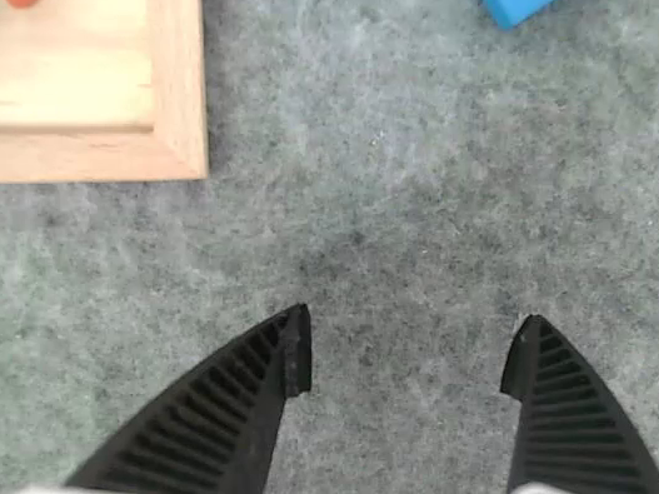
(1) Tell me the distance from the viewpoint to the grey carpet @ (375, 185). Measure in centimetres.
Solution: 13.6 centimeters.
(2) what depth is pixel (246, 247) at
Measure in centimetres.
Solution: 13.4 centimeters.
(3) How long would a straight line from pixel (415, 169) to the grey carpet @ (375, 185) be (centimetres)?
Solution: 1.1 centimeters.
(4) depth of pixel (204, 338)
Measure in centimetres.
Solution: 13.5 centimeters.
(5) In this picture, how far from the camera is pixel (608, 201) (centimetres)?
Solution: 14.4 centimeters.
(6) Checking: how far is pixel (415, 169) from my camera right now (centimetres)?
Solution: 13.7 centimeters.
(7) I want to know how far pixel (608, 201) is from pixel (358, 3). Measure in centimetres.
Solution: 8.1 centimeters.
